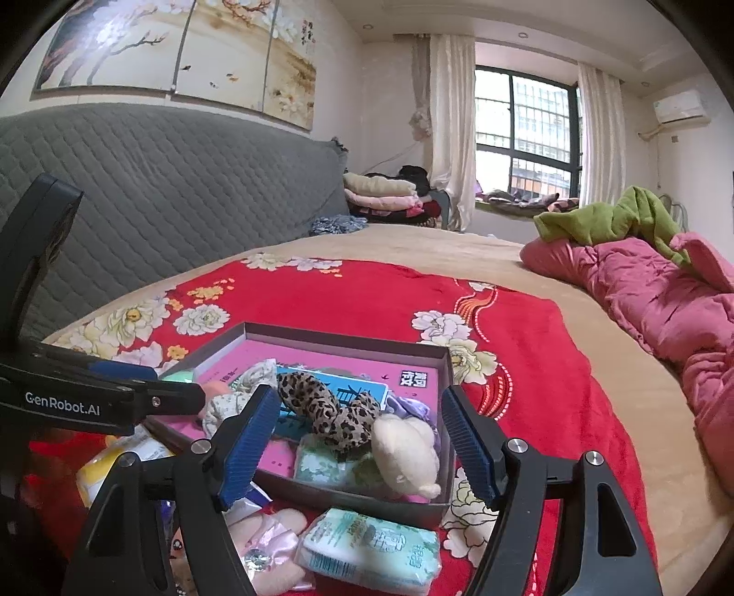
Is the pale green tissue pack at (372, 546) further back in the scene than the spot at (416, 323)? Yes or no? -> No
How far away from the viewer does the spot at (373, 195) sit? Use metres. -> 1.848 m
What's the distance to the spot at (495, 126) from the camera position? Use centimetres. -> 268.8 cm
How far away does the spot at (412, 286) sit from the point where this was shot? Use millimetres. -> 615 mm
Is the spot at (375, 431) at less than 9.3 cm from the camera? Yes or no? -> No
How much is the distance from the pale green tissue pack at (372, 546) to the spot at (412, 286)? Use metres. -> 0.541 m
